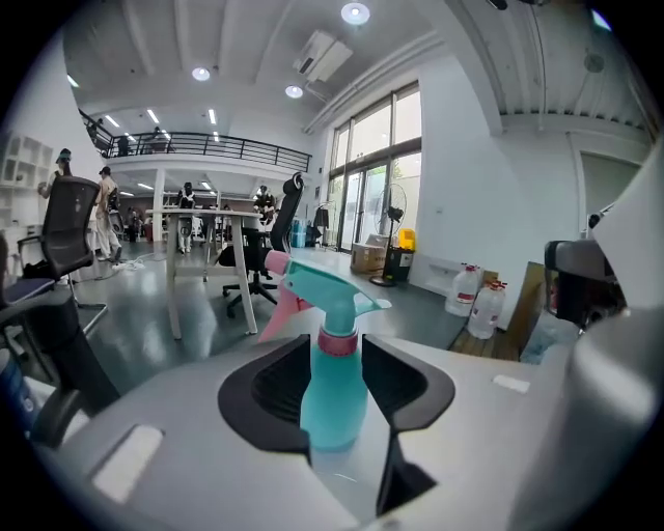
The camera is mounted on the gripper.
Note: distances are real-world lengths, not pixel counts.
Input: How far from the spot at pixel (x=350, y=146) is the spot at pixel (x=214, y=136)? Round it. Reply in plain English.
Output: About 4.4 m, straight-line.
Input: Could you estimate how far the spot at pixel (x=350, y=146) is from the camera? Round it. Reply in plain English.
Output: 4.1 m from the camera.
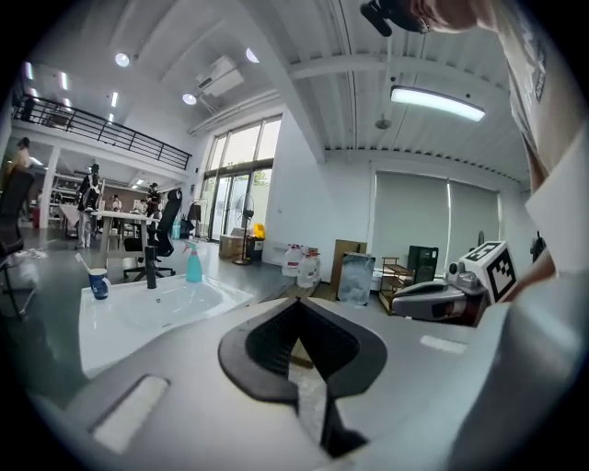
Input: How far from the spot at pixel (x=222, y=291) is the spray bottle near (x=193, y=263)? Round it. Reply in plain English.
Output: About 0.2 m, straight-line.
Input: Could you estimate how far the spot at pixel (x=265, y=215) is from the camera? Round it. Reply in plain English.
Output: 3.6 m from the camera.
